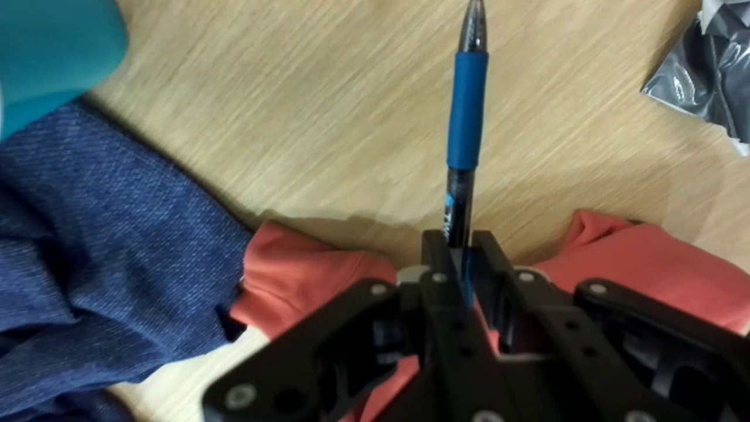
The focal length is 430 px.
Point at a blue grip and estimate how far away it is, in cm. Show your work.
Position in the image: (470, 80)
Opposite edges: (461, 169), (472, 52)
Apparent size = sqrt((472 - 461)**2 + (169 - 52)**2) = 118 px
Physical size ~ 3.9 cm
Depth = focal length * physical size / apparent size = 430 * 3.9 / 118 = 14.2 cm
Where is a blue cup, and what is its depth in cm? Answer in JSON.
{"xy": [63, 38], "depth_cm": 18.9}
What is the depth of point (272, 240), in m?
0.29
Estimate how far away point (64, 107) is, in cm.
25.6
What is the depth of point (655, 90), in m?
0.25
